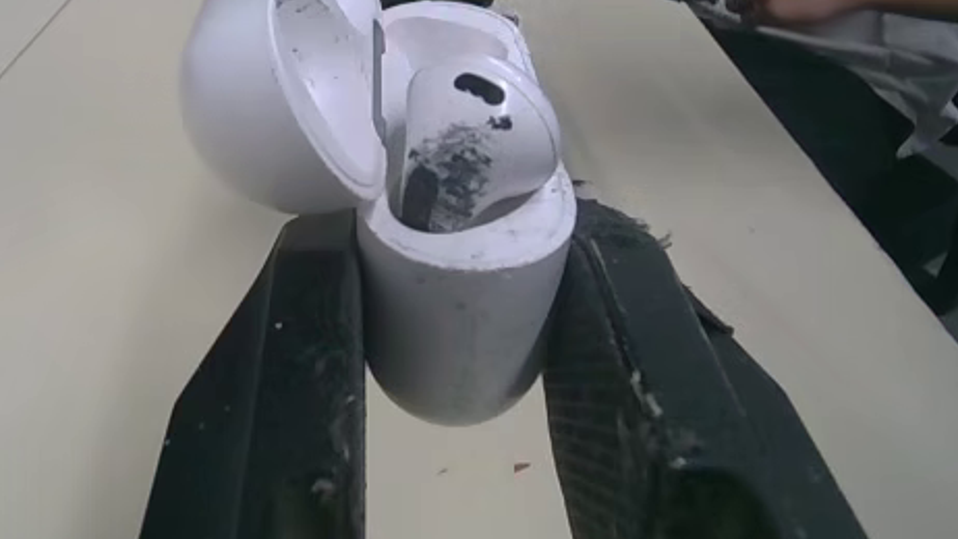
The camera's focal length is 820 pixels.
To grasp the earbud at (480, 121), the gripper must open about 0.014 m.
